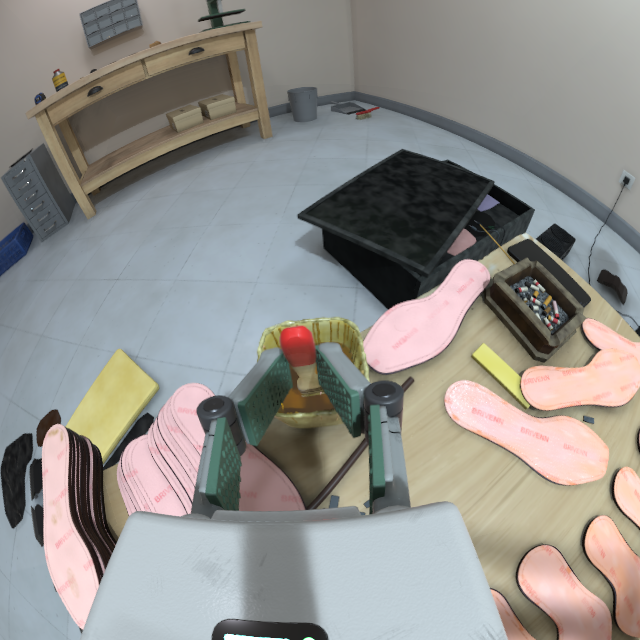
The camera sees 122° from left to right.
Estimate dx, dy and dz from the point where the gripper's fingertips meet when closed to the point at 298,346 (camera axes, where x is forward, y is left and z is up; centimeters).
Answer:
(-2.5, 0.0, 1.7)

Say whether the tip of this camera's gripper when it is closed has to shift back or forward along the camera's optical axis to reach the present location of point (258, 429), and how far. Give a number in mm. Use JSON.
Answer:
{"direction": "back", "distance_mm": 30}

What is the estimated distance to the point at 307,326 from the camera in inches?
11.82

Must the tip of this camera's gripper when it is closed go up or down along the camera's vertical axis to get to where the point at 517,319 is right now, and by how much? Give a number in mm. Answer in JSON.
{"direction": "up", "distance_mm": 29}

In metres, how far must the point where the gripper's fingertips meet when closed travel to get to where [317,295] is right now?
0.787

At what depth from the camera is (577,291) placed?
364 millimetres

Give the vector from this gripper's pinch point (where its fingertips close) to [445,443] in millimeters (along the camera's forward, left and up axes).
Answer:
(120, -139, -100)

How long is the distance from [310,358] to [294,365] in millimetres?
13

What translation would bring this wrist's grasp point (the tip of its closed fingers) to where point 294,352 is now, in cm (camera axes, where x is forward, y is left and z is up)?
(-1.8, 0.3, 1.3)

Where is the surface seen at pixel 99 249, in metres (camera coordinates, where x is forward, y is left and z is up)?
(1.262, 1.166, 0.373)

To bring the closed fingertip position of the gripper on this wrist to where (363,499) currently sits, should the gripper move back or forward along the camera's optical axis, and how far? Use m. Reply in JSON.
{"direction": "forward", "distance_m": 0.096}

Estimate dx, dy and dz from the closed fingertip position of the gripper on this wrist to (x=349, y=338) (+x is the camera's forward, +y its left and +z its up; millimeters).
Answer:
(149, -39, 10)

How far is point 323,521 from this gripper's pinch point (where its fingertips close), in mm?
105

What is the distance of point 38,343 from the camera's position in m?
0.921

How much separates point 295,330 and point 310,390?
122mm

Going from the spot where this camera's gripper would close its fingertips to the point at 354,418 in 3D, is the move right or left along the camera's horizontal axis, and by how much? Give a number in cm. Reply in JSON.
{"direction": "right", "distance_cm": 2.3}

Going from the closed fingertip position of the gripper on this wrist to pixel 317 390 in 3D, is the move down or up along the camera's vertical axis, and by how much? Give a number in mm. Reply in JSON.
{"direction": "down", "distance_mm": 29}

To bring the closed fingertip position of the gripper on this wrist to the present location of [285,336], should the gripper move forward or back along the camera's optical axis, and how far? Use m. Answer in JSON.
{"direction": "back", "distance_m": 0.030}

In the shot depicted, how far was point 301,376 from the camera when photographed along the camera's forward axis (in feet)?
0.614
